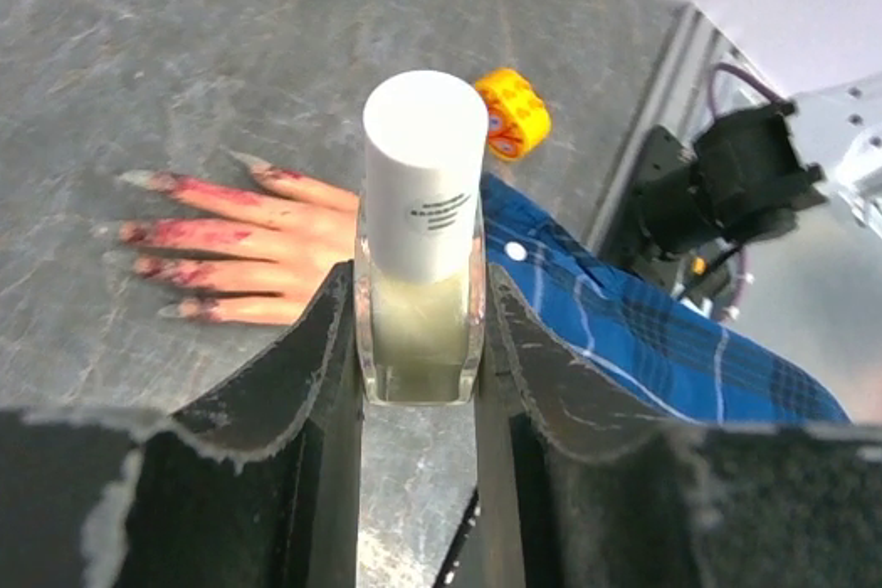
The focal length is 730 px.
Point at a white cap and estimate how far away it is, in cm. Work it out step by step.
Position in the image: (424, 113)
Endpoints: (365, 176), (479, 176)
Apparent size = 479 - 365 = 114 px
Actual size ≈ 1.4 cm
Distance from the camera = focal length · actual size / apparent size = 730 · 1.4 / 114 = 9.0 cm
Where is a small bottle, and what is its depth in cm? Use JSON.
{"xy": [419, 267], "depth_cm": 10.5}
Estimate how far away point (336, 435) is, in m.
0.081
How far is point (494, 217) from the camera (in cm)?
46.6
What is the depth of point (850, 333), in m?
0.705
